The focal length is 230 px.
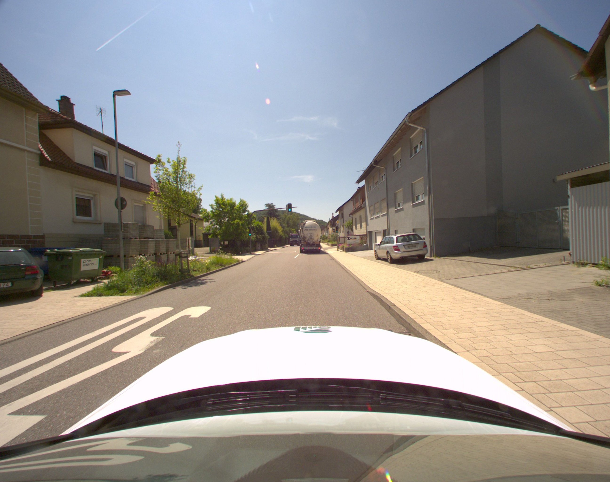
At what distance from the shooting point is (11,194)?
9.11m

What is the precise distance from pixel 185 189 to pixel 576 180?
1382 centimetres

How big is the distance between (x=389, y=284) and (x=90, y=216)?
15861 mm

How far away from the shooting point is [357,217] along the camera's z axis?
102 feet

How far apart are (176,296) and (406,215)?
44.1 ft

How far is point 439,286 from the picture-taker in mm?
5979

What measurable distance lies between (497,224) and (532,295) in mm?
8469

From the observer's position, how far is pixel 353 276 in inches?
367

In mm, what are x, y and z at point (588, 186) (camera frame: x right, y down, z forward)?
(7231, -1368, 5902)

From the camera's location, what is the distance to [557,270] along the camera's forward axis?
5.95 metres

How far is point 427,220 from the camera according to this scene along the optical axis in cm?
1205

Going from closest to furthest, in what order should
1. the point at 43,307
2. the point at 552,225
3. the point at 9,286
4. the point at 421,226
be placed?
the point at 43,307 → the point at 9,286 → the point at 552,225 → the point at 421,226

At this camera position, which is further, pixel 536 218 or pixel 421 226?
pixel 421 226

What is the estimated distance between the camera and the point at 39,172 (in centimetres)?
1006

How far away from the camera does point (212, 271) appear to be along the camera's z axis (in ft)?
37.2

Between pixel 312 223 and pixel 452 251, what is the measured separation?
16.3 meters

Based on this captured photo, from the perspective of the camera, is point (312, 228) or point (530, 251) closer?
point (530, 251)

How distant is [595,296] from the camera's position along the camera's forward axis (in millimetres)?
4276

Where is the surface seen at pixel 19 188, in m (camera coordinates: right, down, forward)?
(-11.89, -2.07, 9.35)

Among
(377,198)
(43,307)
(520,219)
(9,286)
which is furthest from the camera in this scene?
(377,198)

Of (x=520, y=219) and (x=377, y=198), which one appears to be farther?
(x=377, y=198)

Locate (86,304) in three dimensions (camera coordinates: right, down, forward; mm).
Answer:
(-5547, 1596, 5678)

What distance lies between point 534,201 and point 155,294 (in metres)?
16.8
